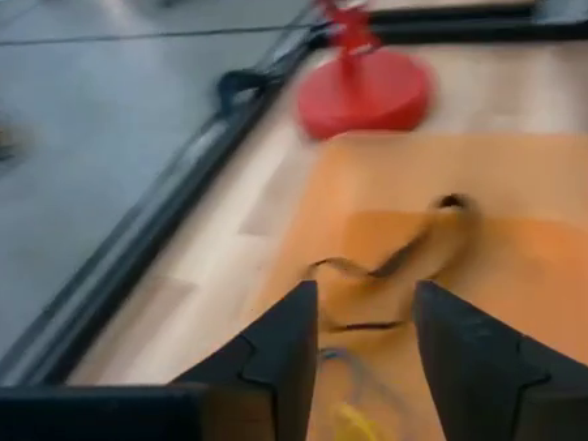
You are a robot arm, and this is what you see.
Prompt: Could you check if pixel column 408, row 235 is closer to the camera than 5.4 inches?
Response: no

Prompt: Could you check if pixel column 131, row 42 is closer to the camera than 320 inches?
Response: yes

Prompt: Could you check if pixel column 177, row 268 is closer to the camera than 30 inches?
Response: yes

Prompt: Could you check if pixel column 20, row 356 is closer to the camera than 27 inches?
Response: no

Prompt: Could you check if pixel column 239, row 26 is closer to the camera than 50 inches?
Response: no

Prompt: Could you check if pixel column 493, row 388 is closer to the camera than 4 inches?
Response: yes

